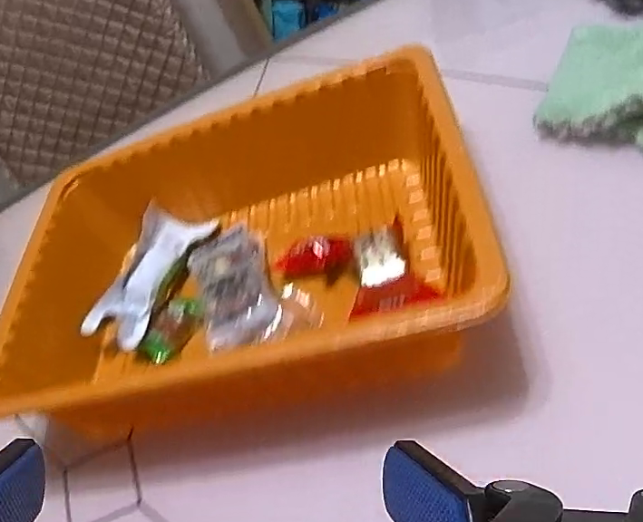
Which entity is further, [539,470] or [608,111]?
[608,111]

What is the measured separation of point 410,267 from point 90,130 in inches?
38.42

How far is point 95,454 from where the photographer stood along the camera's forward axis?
36.2 centimetres

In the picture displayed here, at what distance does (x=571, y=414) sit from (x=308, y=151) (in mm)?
240

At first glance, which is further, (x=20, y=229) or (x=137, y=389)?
(x=20, y=229)

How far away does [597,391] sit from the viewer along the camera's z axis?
0.288m

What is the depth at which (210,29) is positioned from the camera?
55.92 inches

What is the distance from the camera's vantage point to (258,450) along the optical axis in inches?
12.98

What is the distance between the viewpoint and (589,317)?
0.316 metres

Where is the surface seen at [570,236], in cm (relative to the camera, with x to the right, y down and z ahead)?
(13.7, -1.4, 35.4)

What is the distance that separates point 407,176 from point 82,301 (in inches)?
8.90

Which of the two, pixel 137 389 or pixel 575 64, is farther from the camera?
pixel 575 64

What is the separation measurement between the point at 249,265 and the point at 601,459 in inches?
8.60

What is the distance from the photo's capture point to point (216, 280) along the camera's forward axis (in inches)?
15.21

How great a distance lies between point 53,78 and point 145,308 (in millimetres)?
886

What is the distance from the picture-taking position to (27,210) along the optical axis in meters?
0.595

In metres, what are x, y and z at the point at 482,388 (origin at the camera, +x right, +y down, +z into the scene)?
(0.078, 0.059, 0.312)

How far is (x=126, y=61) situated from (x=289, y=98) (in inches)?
32.63

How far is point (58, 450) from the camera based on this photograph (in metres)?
0.373

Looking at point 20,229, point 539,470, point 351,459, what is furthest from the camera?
point 20,229

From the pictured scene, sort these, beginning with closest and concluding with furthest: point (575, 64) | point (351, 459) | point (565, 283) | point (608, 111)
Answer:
point (351, 459)
point (565, 283)
point (608, 111)
point (575, 64)

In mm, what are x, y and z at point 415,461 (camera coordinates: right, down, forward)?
(18, 37, 123)

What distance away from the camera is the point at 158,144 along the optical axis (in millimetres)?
443
